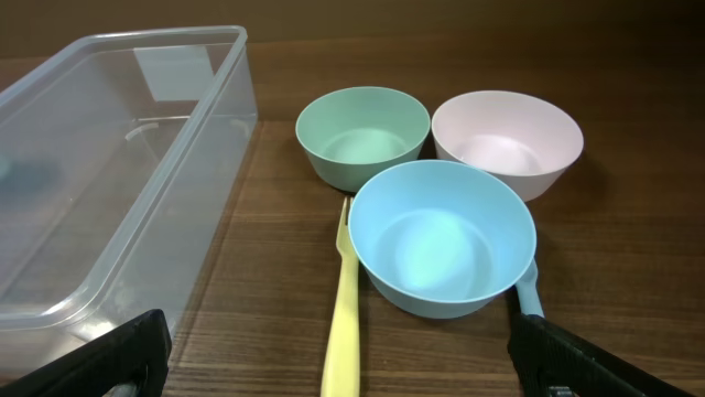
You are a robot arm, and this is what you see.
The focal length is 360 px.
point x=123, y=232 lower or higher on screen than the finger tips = higher
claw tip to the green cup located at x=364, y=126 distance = 0.307 m
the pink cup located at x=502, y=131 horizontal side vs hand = right
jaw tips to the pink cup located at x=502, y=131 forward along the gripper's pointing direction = 0.279 m
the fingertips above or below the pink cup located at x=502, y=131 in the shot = below
